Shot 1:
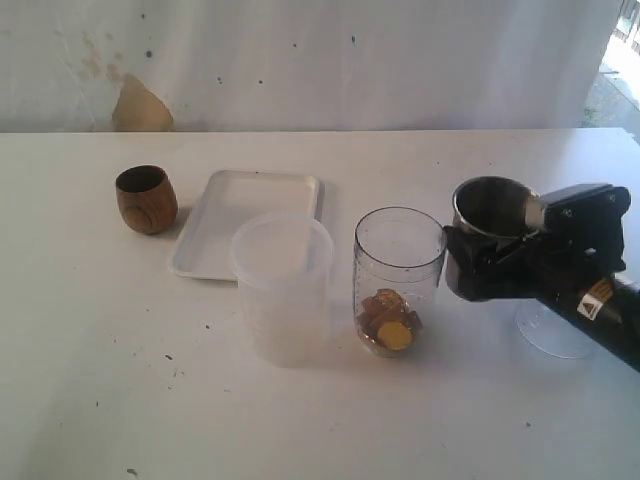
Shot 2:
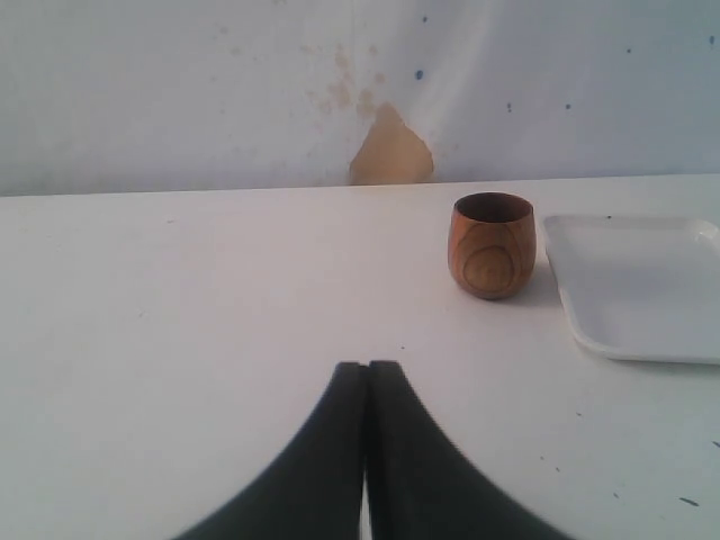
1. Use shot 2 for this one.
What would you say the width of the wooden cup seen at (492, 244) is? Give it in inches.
around 3 in
